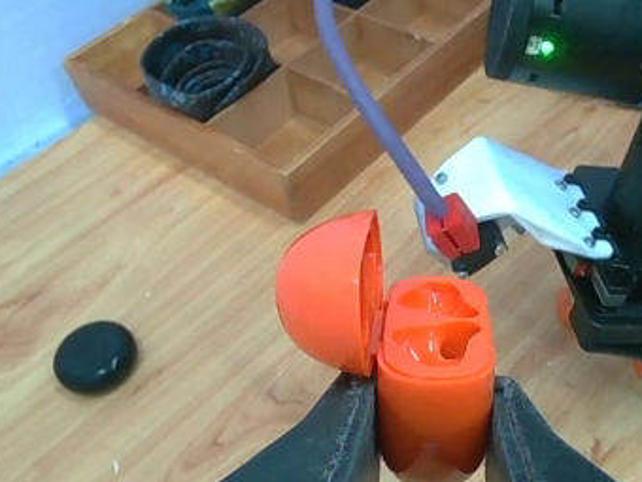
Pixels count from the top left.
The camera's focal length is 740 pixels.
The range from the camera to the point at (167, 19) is 66.7 centimeters.
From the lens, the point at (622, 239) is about 29.7 centimeters away.
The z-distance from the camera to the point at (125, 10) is 69.1 centimeters.
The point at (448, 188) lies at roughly 31.0 centimeters from the camera.
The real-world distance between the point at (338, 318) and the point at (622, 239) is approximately 21.6 centimeters.
